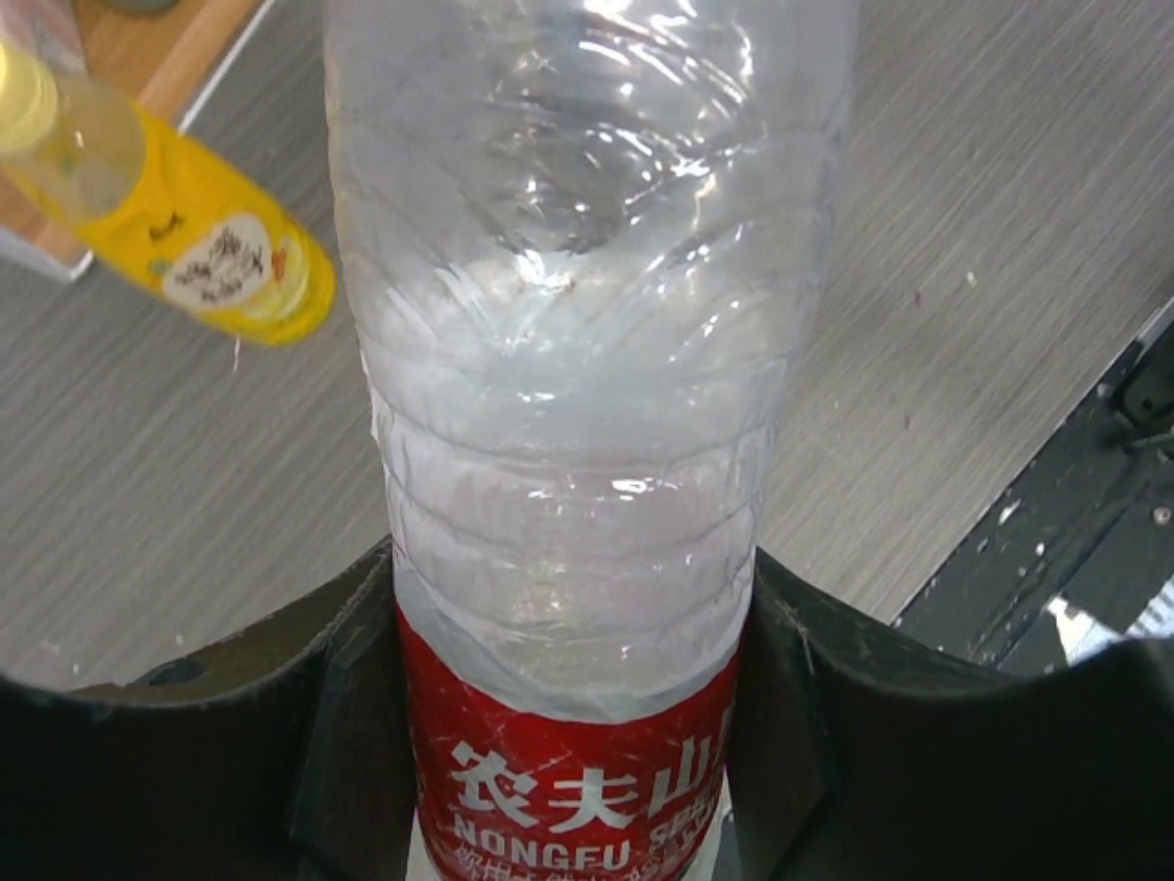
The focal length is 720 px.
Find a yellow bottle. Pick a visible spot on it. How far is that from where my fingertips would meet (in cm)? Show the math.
Where the fingertips would meet: at (572, 533), depth ≈ 14.9 cm
Yellow bottle: at (156, 202), depth ≈ 23.5 cm
Forward = object depth − fingertip depth = 23.5 − 14.9 = 8.6 cm
Right of the fingertips ≈ -13.9 cm
Down from the fingertips ≈ -9.8 cm
Distance = √(forward² + right² + down²) = √(8.6² + (-13.9)² + (-9.8)²) = 19.1 cm
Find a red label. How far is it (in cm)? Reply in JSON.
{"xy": [532, 797], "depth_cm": 9.4}
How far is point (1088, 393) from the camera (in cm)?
41.9
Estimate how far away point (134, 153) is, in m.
0.222
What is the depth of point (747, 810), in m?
0.102
